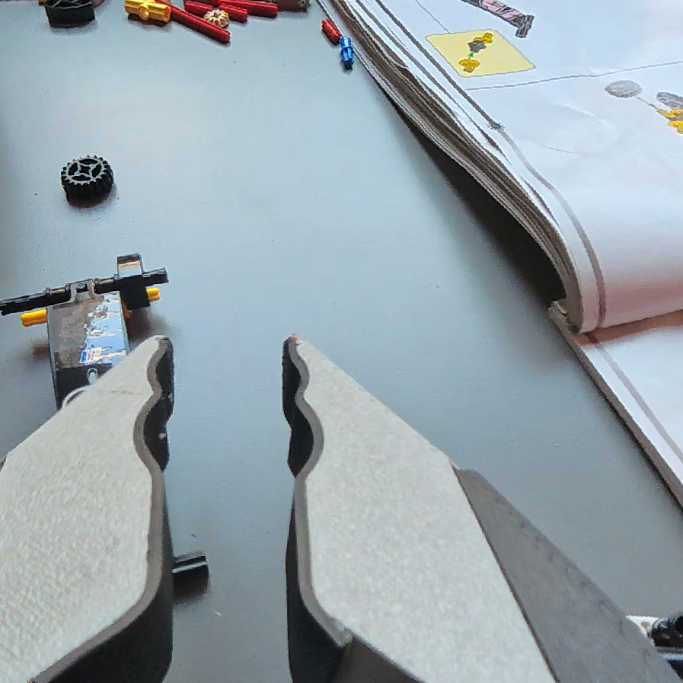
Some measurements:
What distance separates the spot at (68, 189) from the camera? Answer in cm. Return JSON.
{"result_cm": 24}
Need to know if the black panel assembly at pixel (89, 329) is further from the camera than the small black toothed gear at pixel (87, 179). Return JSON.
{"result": false}
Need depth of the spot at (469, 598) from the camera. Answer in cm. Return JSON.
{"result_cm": 8}
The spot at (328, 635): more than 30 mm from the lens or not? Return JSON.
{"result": true}
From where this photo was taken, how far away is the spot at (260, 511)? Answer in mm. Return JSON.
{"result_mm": 172}
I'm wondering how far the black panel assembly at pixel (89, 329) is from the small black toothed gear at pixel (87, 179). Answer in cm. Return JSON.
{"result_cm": 9}
